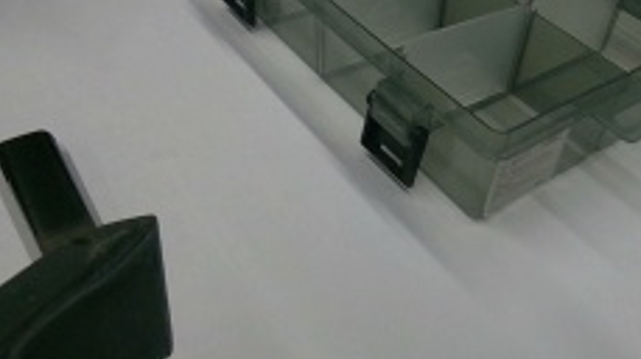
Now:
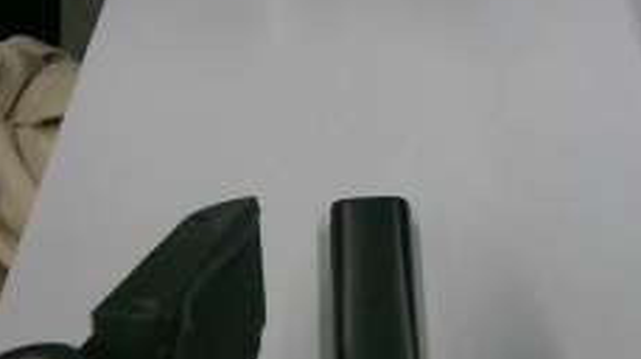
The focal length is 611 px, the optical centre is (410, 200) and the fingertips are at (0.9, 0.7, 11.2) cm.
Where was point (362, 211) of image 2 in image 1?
[19, 147]
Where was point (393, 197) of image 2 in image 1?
[39, 132]
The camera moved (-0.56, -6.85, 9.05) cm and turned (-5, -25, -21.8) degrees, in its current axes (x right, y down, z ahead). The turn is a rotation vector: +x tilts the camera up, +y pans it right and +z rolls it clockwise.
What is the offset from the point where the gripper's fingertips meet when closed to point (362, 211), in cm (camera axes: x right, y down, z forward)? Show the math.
Same point in image 1: (19, 147)
Lens distortion: small
Without the rotation = (19, 147) rotated by (5, 25, 21.8) degrees = (368, 27)
Parallax in y = 27 − 211 = -184 px
Pixels from centre = 27 − 200 = -173 px
Depth = (focal length × move down − pixels from centre × move ahead) / parallax = (611 × (-6.85) − (-173) × 9.05) / (-184) = (-4185.35 − (-1565.65)) / (-184) = -2619.7 / (-184) = 14.2 cm
Right of the camera = (x − centre x) × depth / focal length = (362 − 410) × 14.2 / 611 = -1.1 cm
Down from the camera = (y − centre y) × depth / focal length = (211 − 200) × 14.2 / 611 = 0.3 cm
Offset = (right, down, depth) − fingertips = (-1.1, 0.3, 14.2) − (0.9, 0.7, 11.2) = (-2.0, -0.4, 3.0) cm
Between the fingers? no
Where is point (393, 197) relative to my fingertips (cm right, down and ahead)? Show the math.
Same point in image 1: (39, 132)
Lens distortion: small
Without the rotation = (39, 132) rotated by (5, 25, 21.8) degrees = (387, 19)
Parallax in y = 19 − 197 = -178 px
Pixels from centre = 19 − 200 = -181 px
Depth = (focal length × move down − pixels from centre × move ahead) / parallax = (611 × (-6.85) − (-181) × 9.05) / (-178) = (-4185.35 − (-1638.05)) / (-178) = -2547.3 / (-178) = 14.3 cm
Right of the camera = (x − centre x) × depth / focal length = (393 − 410) × 14.3 / 611 = -0.4 cm
Down from the camera = (y − centre y) × depth / focal length = (197 − 200) × 14.3 / 611 = -0.1 cm
Offset = (right, down, depth) − fingertips = (-0.4, -0.1, 14.3) − (0.9, 0.7, 11.2) = (-1.3, -0.8, 3.1) cm
Between the fingers? no
